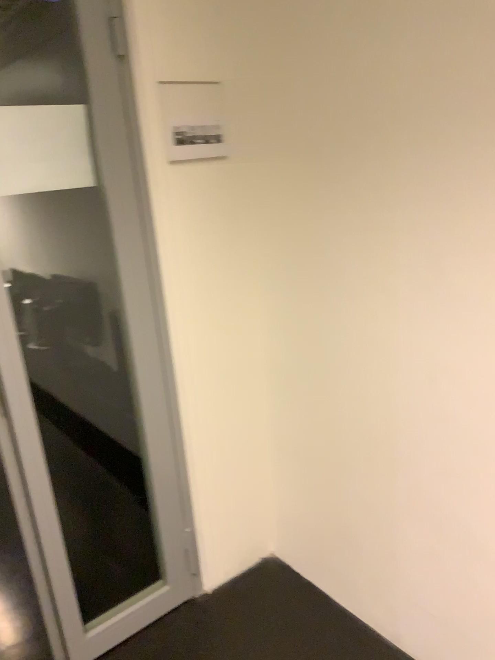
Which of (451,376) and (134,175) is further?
(134,175)

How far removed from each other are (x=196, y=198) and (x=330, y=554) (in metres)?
1.26

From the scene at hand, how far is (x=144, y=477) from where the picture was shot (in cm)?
183

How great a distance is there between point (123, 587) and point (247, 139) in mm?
1640

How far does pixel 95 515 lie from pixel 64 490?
322 mm

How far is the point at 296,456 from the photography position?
6.18 feet

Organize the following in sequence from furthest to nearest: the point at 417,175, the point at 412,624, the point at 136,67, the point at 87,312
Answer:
the point at 87,312 → the point at 412,624 → the point at 136,67 → the point at 417,175

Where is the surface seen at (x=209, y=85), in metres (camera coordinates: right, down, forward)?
(-0.11, -0.69, 1.60)

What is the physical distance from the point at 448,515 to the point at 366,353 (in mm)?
470

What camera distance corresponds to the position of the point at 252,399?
1.90 metres

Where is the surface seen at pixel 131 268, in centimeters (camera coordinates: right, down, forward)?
(-34, -16, 162)

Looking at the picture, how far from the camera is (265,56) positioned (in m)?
1.52

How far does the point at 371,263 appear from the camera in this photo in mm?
1421

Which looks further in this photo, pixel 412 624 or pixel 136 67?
pixel 412 624

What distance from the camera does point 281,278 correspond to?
1.73m

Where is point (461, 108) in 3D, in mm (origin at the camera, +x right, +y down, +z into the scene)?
(450, -448, 1153)

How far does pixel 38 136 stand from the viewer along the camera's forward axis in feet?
4.69

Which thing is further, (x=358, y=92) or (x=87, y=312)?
(x=87, y=312)

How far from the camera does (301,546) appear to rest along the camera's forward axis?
1975 millimetres

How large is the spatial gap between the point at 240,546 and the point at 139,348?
2.93ft

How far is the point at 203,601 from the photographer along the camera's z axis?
196 cm

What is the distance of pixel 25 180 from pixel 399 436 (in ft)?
3.93

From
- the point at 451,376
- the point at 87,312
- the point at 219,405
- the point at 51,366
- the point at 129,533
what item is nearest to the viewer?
the point at 451,376
